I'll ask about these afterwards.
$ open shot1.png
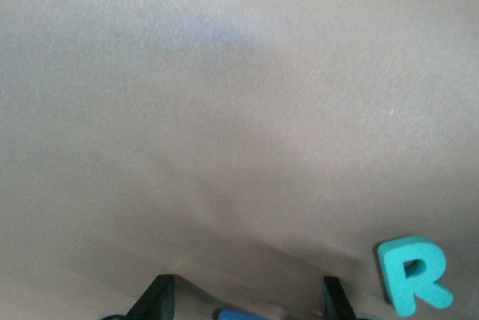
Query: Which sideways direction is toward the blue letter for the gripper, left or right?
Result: right
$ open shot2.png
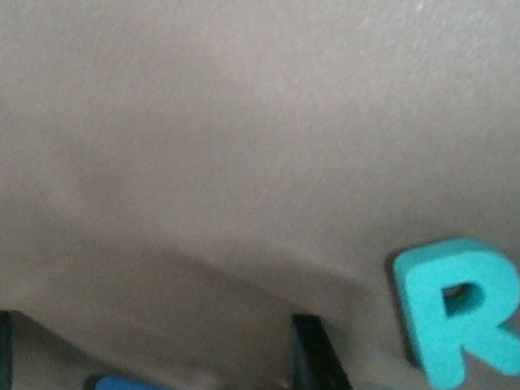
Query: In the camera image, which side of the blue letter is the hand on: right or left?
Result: left
